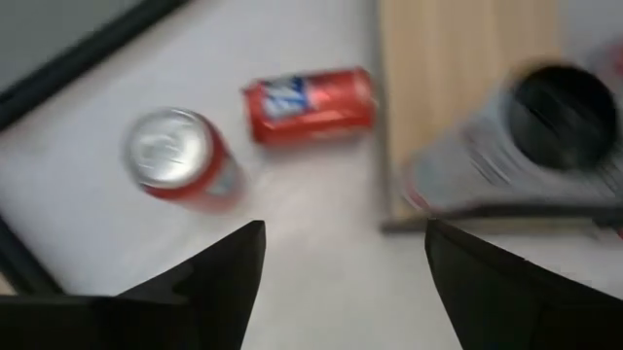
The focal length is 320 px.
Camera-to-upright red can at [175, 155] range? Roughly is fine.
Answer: 20 centimetres
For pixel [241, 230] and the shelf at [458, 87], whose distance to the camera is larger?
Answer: the shelf at [458, 87]
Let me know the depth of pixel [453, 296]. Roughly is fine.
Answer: 9 centimetres
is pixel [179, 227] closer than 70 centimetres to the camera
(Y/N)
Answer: Y
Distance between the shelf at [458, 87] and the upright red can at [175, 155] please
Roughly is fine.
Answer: 27 centimetres
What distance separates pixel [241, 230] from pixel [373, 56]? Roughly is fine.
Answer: 32 centimetres
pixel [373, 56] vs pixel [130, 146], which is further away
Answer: pixel [373, 56]
